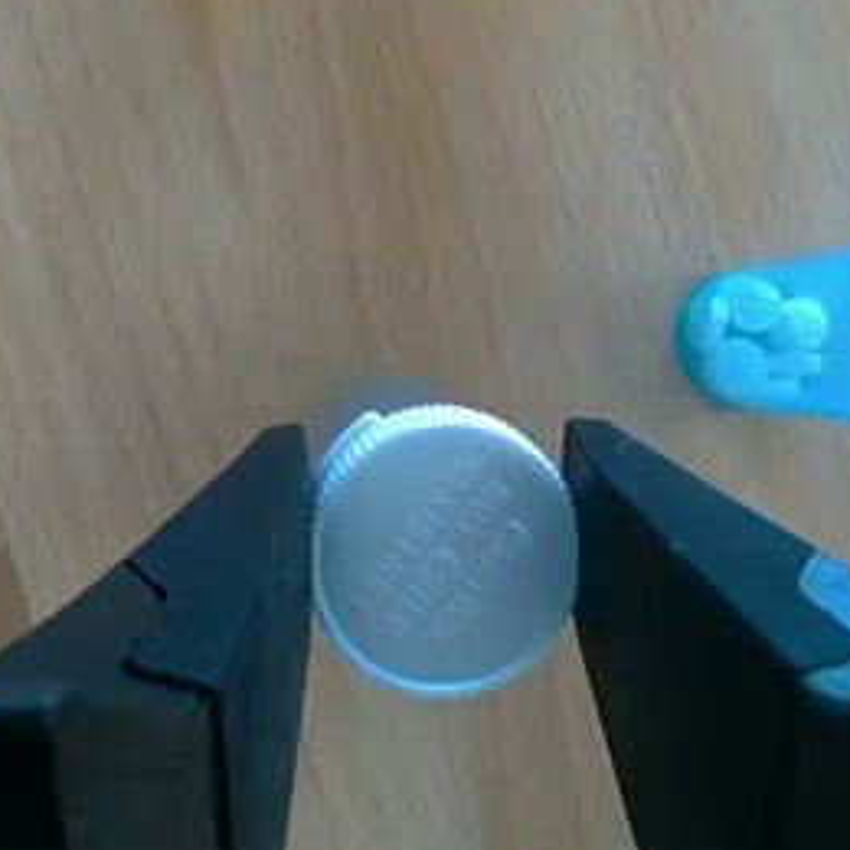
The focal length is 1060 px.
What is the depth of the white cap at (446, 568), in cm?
9.6
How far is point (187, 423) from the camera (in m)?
0.157
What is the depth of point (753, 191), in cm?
17.0
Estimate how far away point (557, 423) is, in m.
0.164
